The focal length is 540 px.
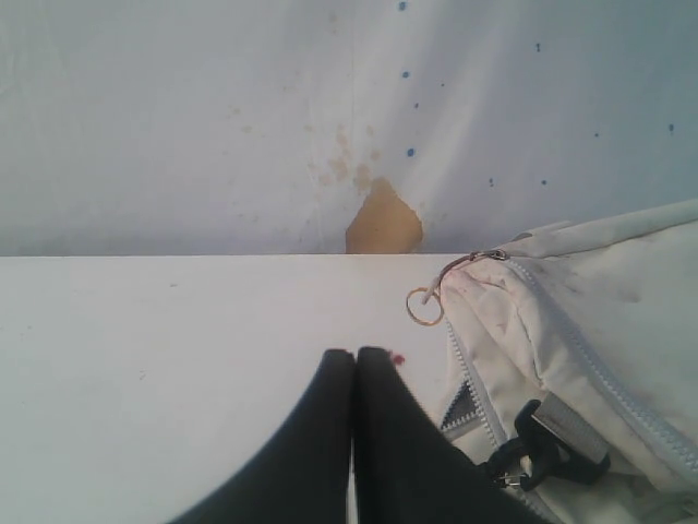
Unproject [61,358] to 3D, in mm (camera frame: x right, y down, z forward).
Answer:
(-286, 121, 543)

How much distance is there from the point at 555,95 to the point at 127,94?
57.0 cm

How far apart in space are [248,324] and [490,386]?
32.6 centimetres

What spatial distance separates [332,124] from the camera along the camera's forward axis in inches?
28.93

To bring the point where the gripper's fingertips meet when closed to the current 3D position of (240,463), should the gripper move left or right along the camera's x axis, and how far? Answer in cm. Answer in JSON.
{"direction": "left", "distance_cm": 8.1}

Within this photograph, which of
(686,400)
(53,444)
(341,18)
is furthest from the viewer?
(341,18)

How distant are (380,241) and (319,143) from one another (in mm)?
170

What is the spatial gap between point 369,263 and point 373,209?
0.088 m

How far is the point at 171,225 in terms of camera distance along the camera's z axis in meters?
0.812

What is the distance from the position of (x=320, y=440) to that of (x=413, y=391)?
0.406 meters

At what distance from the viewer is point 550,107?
0.706m

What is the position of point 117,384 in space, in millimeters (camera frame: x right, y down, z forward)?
(-212, 135, 499)

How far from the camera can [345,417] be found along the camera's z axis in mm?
88

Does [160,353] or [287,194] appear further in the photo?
[287,194]

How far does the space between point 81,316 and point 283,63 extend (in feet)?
1.302

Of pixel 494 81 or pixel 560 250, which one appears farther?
pixel 494 81

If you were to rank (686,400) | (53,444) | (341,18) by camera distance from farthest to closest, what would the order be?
(341,18) > (53,444) > (686,400)

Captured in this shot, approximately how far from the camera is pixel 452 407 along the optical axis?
0.380 meters

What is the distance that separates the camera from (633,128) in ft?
2.330

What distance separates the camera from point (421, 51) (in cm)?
69.1

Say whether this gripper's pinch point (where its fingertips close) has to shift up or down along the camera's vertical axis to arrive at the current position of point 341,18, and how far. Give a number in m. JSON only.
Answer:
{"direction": "up", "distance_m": 0.310}

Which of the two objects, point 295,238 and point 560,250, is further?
point 295,238

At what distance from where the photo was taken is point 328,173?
76.2 cm

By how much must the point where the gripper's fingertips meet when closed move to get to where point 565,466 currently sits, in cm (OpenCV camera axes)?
(11.0, 8.6, 16.0)

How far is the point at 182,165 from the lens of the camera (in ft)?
2.532

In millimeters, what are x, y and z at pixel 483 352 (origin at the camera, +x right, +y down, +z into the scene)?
(85, 71, 337)

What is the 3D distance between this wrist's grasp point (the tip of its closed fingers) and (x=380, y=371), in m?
0.019
